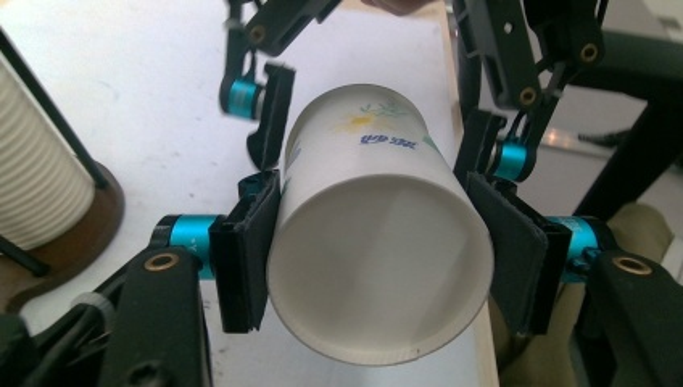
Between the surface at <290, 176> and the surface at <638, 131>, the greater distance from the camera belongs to the surface at <638, 131>.
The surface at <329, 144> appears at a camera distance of ninety-four millimetres.
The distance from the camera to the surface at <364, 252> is eighty-two millimetres.
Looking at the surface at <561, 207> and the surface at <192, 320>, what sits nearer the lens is the surface at <192, 320>.
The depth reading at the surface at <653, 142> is three hundred forty millimetres.
